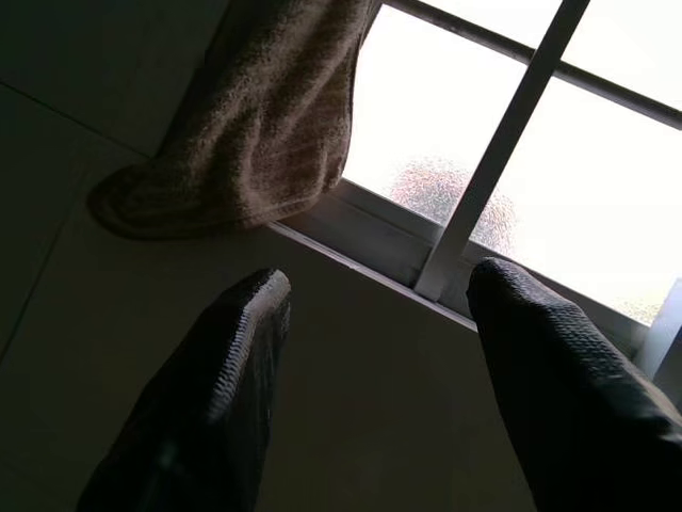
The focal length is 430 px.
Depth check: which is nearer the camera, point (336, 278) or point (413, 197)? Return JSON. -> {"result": "point (336, 278)"}
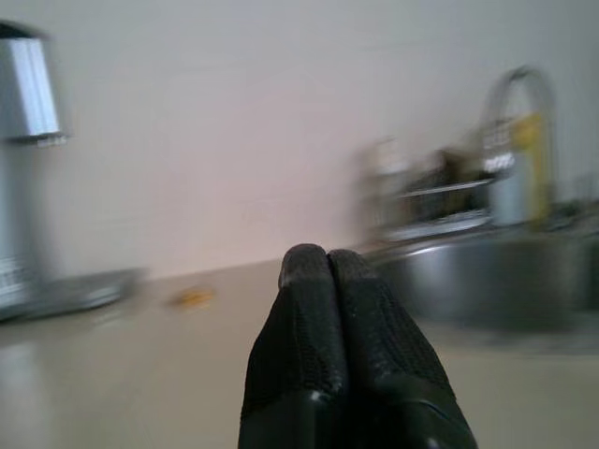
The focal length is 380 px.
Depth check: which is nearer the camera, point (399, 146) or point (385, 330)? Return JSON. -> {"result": "point (385, 330)"}
